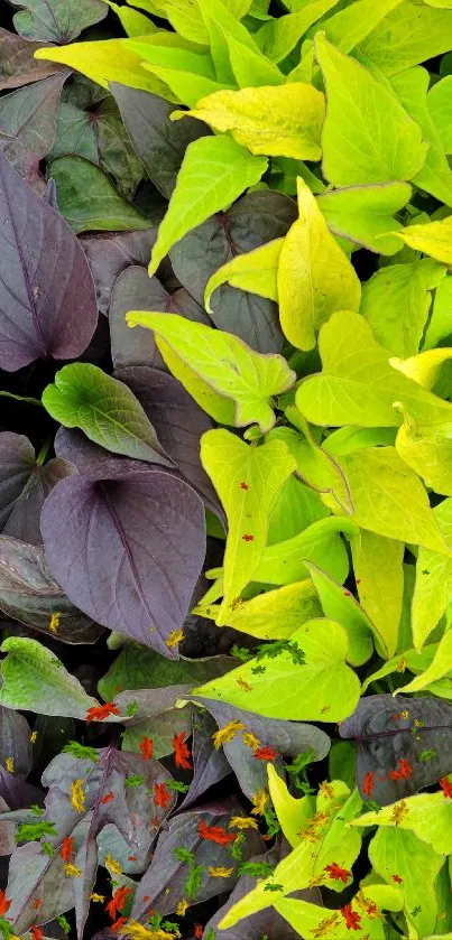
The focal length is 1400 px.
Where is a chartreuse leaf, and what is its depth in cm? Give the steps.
Location: (243, 501)
Opposite edges: (228, 622), (246, 445)
Size in pixels = sqrt((246 - 228)^2 + (622 - 445)^2) = 178 px
Real size ≈ 8.6 cm
Depth = focal length * real size / size in pixels = 1400 * 8.6 / 178 = 67.6 cm
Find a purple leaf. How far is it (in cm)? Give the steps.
Location: (127, 550)
Opposite edges: (77, 476), (176, 655)
Size in pixels = sqrt((176 - 77)^2 + (655 - 476)^2) = 205 px
Real size ≈ 10.0 cm
Depth = focal length * real size / size in pixels = 1400 * 10.0 / 205 = 68.3 cm
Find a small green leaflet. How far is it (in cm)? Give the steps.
Location: (223, 364)
Opposite edges: (131, 310), (279, 393)
Size in pixels = sqrt((279 - 131)^2 + (393 - 310)^2) = 170 px
Real size ≈ 8.0 cm
Depth = focal length * real size / size in pixels = 1400 * 8.0 / 170 = 65.9 cm
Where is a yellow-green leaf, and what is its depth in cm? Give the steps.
Location: (313, 273)
Opposite edges: (300, 177), (311, 347)
Size in pixels = sqrt((311 - 300)^2 + (347 - 177)^2) = 170 px
Real size ≈ 8.3 cm
Depth = focal length * real size / size in pixels = 1400 * 8.3 / 170 = 68.4 cm
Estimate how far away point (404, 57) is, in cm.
71.2
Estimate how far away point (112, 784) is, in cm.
73.8
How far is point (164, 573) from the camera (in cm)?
68.0
